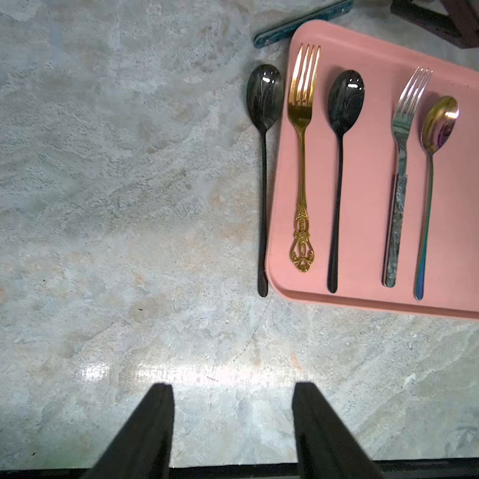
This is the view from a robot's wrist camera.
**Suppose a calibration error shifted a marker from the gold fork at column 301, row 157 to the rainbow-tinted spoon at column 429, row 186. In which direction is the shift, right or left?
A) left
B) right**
B) right

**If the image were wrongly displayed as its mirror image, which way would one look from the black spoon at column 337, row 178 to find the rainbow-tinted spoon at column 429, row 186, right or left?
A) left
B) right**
A) left

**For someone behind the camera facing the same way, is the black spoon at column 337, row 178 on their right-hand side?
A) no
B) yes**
B) yes

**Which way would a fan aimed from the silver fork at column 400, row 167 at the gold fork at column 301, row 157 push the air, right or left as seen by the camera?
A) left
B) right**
A) left

